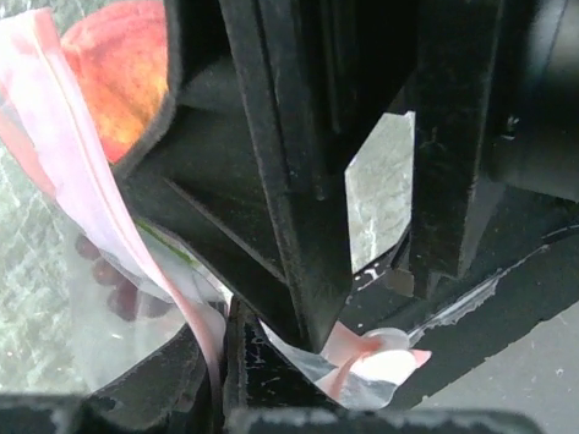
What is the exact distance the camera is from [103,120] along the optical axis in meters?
0.14

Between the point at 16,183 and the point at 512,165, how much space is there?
0.40 meters

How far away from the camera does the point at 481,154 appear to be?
8.4 cm

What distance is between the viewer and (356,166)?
0.39 metres

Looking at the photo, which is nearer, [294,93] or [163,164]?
[294,93]

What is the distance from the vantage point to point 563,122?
0.08 meters

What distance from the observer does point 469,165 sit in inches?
3.34

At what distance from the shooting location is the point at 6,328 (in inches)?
16.61

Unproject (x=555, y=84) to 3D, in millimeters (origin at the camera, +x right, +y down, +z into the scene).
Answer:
(38, -19, 79)

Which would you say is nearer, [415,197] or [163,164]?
[415,197]

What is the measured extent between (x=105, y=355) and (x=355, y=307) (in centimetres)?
20.9

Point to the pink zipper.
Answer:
[50,131]

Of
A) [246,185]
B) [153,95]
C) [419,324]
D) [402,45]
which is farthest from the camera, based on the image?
[419,324]

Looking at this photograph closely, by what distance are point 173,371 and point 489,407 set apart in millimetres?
400

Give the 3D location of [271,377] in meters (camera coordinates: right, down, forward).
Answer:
(-0.003, 0.027, 0.087)

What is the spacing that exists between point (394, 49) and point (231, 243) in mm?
65

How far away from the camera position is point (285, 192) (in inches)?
3.20

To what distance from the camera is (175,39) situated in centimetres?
7.4
